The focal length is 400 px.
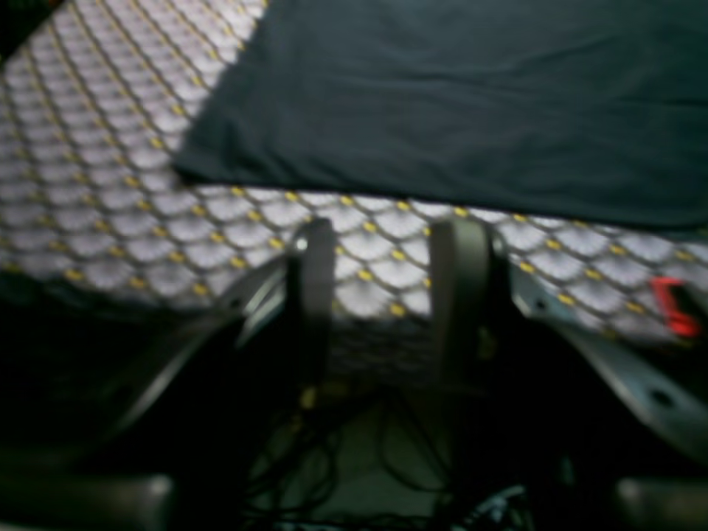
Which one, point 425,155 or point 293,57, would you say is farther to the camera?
point 293,57

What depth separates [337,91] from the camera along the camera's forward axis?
1.114 feet

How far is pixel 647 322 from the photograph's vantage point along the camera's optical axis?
205 mm

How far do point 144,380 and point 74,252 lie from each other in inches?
9.87

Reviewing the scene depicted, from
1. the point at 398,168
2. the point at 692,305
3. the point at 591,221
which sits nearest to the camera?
the point at 692,305

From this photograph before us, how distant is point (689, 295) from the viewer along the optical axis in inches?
8.22

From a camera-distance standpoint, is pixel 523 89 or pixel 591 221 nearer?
pixel 591 221

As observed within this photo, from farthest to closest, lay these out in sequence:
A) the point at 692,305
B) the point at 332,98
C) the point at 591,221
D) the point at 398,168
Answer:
the point at 332,98 > the point at 398,168 > the point at 591,221 > the point at 692,305

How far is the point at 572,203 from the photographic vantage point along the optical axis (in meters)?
0.251

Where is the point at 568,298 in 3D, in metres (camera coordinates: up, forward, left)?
(-0.019, 0.217, -0.121)

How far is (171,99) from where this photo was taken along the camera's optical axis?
0.352 m

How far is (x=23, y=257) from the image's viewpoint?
27.0 centimetres

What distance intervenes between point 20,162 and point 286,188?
8.21 inches

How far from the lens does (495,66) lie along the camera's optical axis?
34.1 centimetres

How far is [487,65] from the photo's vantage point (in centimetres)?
34.2

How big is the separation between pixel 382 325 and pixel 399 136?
154 millimetres

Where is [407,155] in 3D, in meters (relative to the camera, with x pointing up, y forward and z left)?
(0.080, 0.290, -0.040)

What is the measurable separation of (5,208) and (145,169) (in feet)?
0.311

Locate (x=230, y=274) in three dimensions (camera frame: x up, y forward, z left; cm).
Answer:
(-0.6, 25.1, 7.4)

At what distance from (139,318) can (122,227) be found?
0.216 feet

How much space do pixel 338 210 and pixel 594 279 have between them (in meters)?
0.163

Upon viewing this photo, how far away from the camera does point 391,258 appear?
0.245 m
